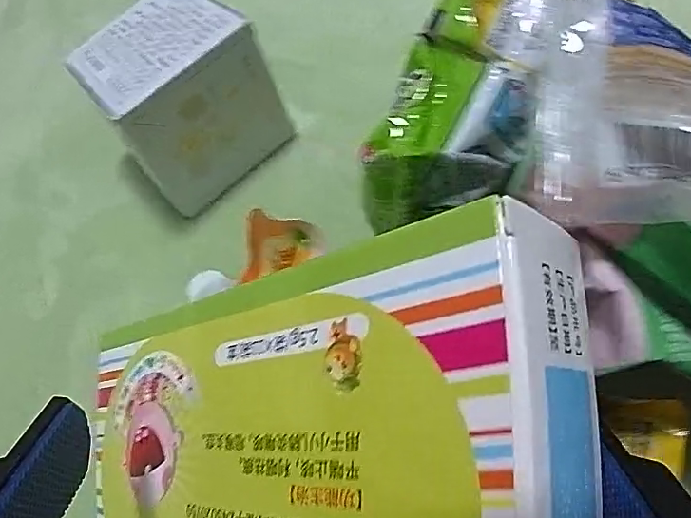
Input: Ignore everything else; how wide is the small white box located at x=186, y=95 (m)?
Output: 0.056 m
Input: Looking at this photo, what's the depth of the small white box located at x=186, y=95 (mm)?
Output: 183 mm
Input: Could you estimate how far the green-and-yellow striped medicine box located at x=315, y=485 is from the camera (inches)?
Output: 3.6 in
